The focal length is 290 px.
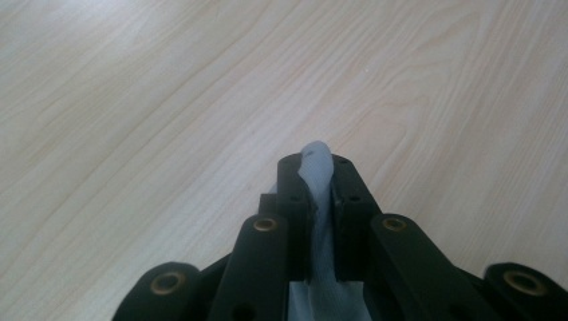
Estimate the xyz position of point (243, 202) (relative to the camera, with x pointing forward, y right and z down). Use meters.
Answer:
(0.175, -0.025, 0.025)

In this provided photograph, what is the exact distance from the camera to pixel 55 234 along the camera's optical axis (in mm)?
166

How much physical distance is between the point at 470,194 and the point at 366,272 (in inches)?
5.70

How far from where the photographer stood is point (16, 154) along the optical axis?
178mm

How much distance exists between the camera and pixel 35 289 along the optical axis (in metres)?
0.16

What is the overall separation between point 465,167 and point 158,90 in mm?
212

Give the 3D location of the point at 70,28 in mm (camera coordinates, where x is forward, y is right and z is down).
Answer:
(207, -153, -95)

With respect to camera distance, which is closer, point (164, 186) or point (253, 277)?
point (253, 277)

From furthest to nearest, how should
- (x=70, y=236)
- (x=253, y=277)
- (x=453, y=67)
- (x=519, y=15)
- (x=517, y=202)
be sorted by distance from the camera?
(x=519, y=15)
(x=453, y=67)
(x=517, y=202)
(x=70, y=236)
(x=253, y=277)

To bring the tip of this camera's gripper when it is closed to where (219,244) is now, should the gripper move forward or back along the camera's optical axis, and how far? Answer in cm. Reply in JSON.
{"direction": "forward", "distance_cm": 5.4}

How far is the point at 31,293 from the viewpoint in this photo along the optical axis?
0.16 metres

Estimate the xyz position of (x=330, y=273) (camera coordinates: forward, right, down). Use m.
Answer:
(0.087, 0.014, 0.034)

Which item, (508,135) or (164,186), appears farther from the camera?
(508,135)

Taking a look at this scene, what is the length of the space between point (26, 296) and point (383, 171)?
216 mm

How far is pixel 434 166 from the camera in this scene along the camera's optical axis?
19.1 centimetres

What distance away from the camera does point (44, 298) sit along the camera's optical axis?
0.512 feet

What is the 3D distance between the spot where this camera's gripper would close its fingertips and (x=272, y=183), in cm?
7.0

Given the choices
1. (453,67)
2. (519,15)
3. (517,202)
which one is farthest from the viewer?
(519,15)

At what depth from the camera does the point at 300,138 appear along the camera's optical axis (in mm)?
191

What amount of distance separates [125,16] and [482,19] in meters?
0.28

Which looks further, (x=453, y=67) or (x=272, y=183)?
(x=453, y=67)

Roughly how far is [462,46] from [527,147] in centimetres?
8.8

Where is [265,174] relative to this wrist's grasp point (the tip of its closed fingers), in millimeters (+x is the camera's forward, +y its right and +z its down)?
(68, -21, 1)

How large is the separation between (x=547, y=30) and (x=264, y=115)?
0.24 m

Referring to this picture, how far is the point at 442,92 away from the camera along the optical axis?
20.8cm

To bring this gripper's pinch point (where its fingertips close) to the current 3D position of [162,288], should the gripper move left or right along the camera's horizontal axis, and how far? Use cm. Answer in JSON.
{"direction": "left", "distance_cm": 3.4}

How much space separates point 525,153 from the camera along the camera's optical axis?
0.650ft
